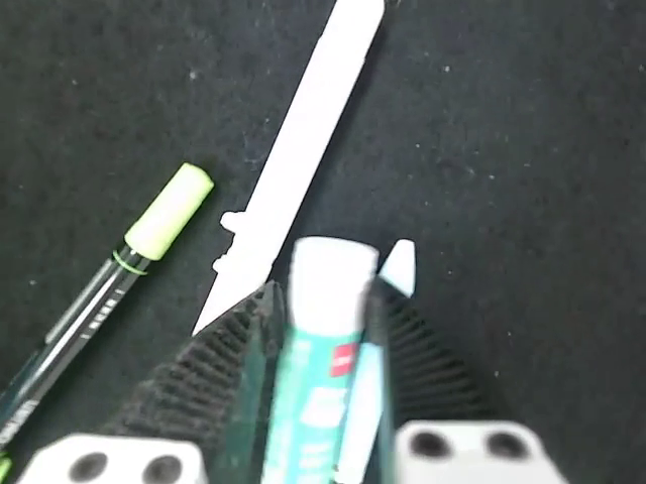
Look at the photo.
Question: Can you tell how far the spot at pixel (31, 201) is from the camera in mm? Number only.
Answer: 122

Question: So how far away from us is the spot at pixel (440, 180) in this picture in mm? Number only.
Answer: 132

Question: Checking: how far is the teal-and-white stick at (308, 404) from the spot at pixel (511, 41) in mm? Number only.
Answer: 117

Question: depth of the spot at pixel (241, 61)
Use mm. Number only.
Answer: 122

